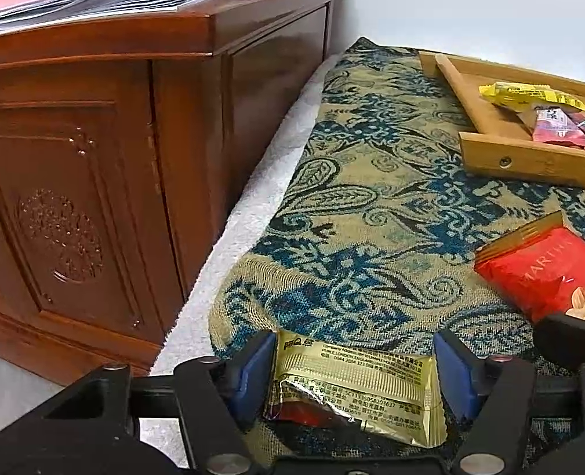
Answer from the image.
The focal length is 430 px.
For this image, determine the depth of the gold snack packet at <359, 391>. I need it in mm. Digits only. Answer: 129
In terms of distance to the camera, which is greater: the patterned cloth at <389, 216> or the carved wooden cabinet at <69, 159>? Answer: carved wooden cabinet
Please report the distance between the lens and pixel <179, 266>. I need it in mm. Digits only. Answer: 314
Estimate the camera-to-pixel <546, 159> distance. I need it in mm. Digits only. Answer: 239
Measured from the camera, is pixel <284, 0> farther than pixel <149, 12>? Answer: Yes.
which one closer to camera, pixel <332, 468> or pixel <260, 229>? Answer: pixel <332, 468>
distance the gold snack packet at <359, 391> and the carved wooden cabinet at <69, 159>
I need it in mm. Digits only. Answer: 263
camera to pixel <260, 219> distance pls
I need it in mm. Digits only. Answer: 253
